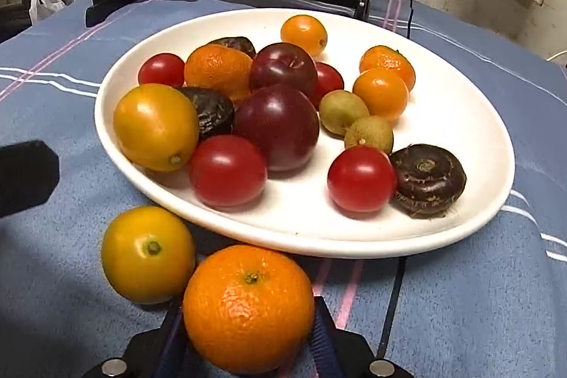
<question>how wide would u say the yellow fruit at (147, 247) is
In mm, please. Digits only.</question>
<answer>35</answer>
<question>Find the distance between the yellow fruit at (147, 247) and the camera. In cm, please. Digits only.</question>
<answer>11</answer>
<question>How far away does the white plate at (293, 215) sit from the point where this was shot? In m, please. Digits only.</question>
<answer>0.15</answer>
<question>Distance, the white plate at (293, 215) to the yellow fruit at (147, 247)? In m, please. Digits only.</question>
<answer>0.07</answer>
